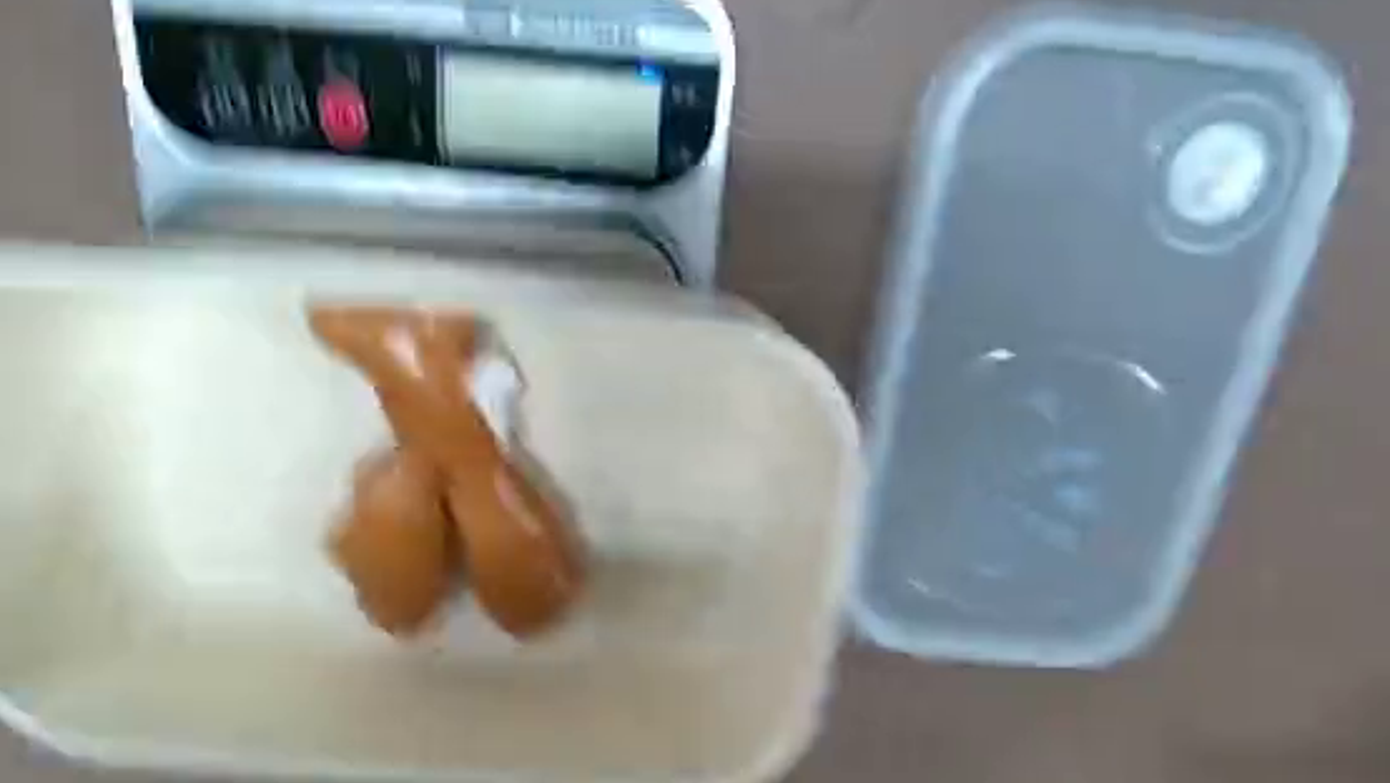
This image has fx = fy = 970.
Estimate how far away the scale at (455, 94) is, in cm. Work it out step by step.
True span ≈ 14.8 cm
Edges: (121, 65), (728, 124)
Span in the image = √((728 − 121)² + (124 − 65)²) = 610 px
Distance = focal length × true span ÷ span in the image = 970 × 14.8 ÷ 610 = 23.5 cm
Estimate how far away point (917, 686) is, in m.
0.336
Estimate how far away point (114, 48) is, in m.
0.245
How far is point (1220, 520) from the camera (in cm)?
30.7
